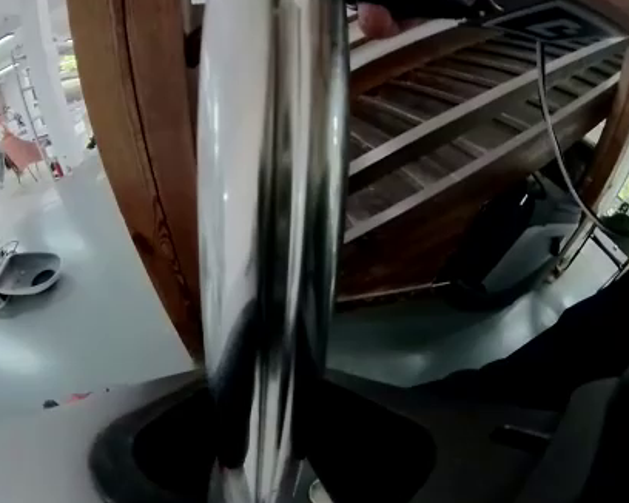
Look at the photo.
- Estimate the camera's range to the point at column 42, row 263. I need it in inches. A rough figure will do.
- About 32 inches.
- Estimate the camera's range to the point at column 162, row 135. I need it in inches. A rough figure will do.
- About 11 inches.
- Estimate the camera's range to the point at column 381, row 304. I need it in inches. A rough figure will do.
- About 44 inches.
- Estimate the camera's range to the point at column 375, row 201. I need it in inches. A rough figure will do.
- About 35 inches.
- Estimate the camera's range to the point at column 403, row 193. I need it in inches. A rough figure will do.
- About 33 inches.
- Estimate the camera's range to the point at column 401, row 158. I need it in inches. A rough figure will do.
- About 20 inches.
